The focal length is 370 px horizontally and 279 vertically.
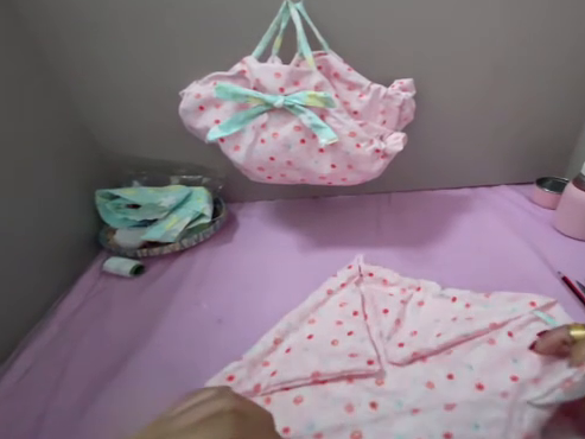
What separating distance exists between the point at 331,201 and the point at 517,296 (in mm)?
376

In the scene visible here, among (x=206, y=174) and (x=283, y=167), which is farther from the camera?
(x=206, y=174)

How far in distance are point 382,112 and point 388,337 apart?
1.148ft

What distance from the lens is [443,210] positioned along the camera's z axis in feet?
1.953

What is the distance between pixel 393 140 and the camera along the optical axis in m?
0.457

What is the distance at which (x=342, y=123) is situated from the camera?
0.411 m

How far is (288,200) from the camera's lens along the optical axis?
70.3cm

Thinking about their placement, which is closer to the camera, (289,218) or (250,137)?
(250,137)

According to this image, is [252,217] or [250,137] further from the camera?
[252,217]

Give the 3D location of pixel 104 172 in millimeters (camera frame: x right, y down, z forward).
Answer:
(-287, -103, 638)

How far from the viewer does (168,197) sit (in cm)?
57.7

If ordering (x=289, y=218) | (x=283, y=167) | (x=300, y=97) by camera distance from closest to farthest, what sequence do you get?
(x=300, y=97) < (x=283, y=167) < (x=289, y=218)

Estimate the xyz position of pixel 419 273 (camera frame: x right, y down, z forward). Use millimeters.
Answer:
(170, 96, 496)

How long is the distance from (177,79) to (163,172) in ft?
0.650

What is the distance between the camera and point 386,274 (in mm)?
460

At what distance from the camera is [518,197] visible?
588mm

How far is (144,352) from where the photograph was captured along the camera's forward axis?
1.487 ft

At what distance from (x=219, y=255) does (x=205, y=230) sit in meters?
0.053

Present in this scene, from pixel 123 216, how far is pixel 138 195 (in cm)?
4.6

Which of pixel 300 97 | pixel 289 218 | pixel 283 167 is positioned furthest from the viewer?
pixel 289 218

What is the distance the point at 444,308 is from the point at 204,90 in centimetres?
43.7

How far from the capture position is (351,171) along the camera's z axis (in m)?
0.445

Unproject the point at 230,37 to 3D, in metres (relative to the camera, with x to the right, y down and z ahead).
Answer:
(-0.102, -0.385, 0.566)
